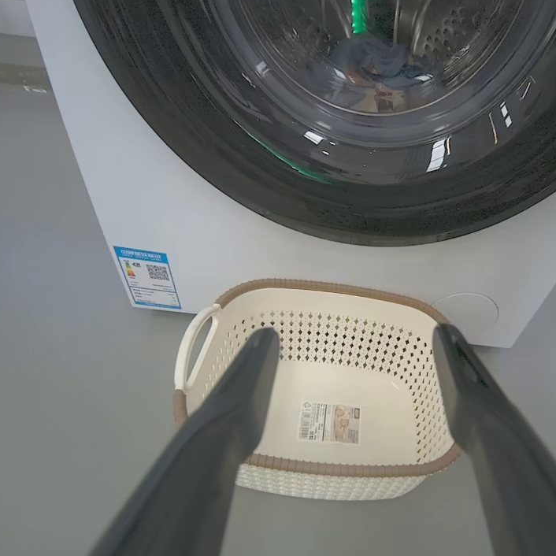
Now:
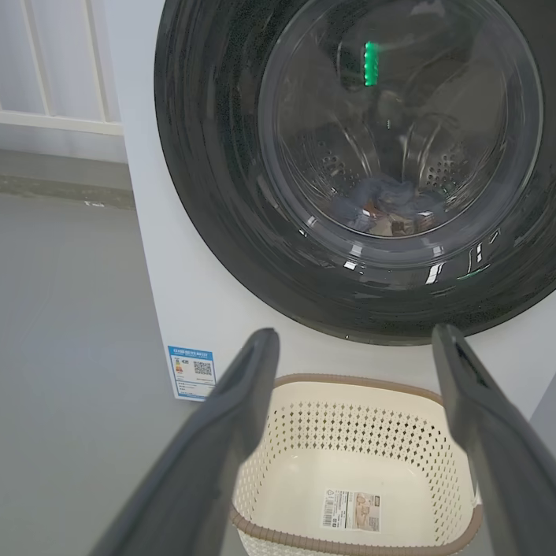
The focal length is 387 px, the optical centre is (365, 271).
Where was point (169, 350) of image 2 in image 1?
[116, 250]
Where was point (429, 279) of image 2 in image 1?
[423, 167]
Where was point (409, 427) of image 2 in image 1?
[392, 338]
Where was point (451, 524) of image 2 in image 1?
[433, 440]
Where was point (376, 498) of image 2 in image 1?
[355, 410]
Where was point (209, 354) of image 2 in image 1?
[163, 256]
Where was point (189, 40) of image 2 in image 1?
out of view
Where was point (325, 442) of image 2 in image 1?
[301, 354]
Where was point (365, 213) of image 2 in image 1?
[346, 82]
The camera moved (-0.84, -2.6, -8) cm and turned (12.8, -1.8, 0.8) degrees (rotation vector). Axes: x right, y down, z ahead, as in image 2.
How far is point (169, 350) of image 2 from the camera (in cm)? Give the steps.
Match in image 1: (116, 250)
Lens distortion: small
Without the rotation = (116, 250) rotated by (-12.8, 1.8, -0.8) degrees = (130, 340)
Parallax in x = 130 - 169 = -39 px
Pixels from centre = 130 - 365 = -235 px
Depth = (focal length · move right - pixels from centre · move ahead) / parallax = (387 · (-0.84) - (-235) · (-8)) / (-39) = (-325.08 - 1880) / (-39) = -2205.08 / (-39) = 56.5 cm
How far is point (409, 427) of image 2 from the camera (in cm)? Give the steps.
Match in image 1: (392, 338)
Lens distortion: small
Without the rotation = (392, 338) rotated by (-12.8, 1.8, -0.8) degrees = (408, 432)
Parallax in y = 432 - 427 = 5 px, too small to triangulate
Depth by eye ≈ 55.1 cm
